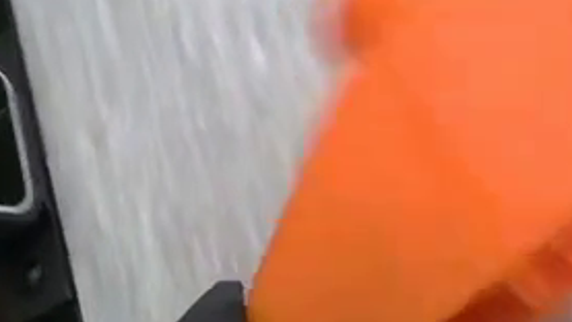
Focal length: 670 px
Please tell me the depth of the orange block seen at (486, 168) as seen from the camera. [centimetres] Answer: About 8 cm.
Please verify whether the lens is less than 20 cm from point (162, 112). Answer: Yes.
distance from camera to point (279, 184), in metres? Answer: About 0.13 m.
